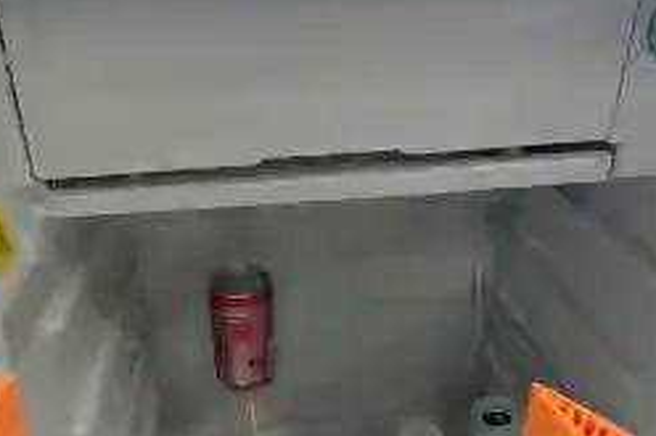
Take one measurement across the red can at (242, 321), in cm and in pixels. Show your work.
Real span ≈ 11.2 cm
Edge pixels: (242, 270), (242, 392)
Span in the image = 392 − 270 = 122 px
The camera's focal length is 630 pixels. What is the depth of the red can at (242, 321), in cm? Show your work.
Distance from the camera = focal length × real span / span in the image = 630 × 11.2 / 122 = 57.8 cm
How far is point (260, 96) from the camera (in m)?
0.336
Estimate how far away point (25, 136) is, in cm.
34.2
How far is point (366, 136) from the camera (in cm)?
35.2
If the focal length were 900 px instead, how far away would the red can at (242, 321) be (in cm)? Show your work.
Distance from the camera = focal length × real span / span in the image = 900 × 11.2 / 122 = 82.6 cm
